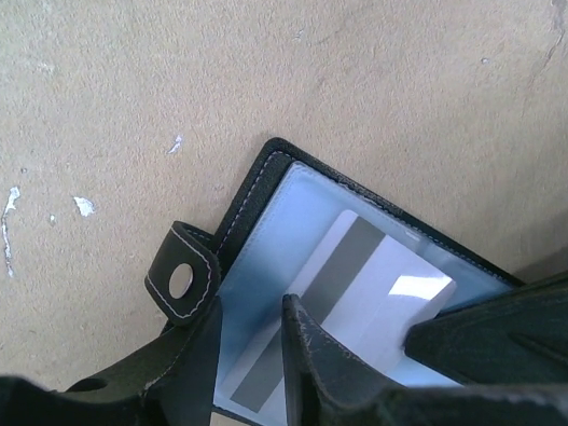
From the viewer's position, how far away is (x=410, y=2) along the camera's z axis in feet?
0.490

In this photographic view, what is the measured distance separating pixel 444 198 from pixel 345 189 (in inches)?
1.78

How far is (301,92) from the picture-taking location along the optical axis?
0.147 meters

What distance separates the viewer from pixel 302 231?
149 mm

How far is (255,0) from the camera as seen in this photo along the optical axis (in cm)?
13.8

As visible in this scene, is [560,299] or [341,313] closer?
[560,299]

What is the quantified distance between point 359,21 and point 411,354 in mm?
122

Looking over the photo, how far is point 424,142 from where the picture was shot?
161mm

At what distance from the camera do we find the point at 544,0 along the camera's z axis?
161mm

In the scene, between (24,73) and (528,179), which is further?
(528,179)

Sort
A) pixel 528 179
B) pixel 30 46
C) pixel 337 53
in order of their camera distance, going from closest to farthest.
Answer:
pixel 30 46
pixel 337 53
pixel 528 179

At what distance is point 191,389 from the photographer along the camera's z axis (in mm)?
86

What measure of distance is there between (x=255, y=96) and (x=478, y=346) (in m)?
0.116

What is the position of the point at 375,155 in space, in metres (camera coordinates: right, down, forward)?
(0.034, -0.021, 0.157)

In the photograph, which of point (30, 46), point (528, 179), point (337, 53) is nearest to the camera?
point (30, 46)

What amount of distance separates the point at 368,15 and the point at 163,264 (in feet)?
0.358

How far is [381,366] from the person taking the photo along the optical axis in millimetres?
165

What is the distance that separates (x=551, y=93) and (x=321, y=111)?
0.095 meters

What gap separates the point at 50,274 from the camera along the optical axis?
139 mm

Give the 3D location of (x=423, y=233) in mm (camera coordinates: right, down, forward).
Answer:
(53, 8, 161)

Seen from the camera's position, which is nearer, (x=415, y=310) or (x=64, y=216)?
(x=64, y=216)

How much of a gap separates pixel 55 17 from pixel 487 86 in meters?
0.151

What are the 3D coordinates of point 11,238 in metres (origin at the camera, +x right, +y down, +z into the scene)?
(-0.090, 0.008, 0.135)
